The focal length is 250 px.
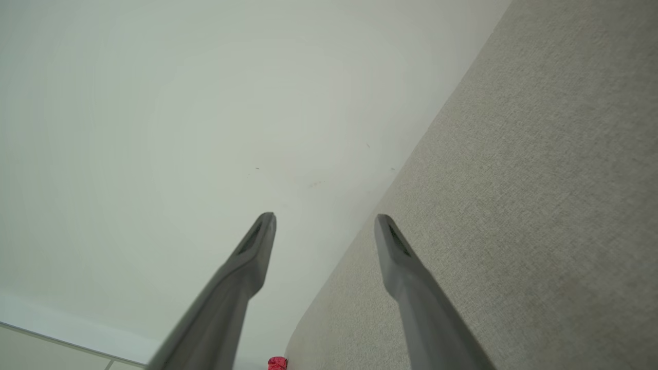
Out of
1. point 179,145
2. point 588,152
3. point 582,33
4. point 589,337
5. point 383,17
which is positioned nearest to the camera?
point 589,337

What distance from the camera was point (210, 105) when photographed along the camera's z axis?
24.52 inches

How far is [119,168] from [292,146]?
1.674 feet

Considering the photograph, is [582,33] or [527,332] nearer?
[527,332]

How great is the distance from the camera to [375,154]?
0.655 metres

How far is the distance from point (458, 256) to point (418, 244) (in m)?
0.061

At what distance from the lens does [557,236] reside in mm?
150

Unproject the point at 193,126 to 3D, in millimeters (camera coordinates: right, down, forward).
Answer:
(-350, -204, 651)

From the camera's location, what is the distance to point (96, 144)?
67.5 cm

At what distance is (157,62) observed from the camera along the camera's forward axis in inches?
22.78

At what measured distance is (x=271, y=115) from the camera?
24.70 inches

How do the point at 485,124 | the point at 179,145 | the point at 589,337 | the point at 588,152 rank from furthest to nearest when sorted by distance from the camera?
the point at 179,145
the point at 485,124
the point at 588,152
the point at 589,337

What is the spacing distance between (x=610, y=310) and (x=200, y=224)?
879mm

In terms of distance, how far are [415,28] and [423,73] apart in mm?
89

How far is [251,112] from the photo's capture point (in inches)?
24.64

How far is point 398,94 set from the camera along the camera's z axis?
1.901ft

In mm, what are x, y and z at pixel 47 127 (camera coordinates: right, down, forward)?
(-755, -209, 646)

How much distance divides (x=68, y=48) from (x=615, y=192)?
94.2 cm

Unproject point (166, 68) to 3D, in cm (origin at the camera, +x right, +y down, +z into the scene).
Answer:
(-37.9, -32.1, 58.3)

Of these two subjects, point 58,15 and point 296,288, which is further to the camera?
point 296,288

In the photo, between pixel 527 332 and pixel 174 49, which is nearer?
pixel 527 332

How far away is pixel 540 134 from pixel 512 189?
0.147 feet

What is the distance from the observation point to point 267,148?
2.199 ft
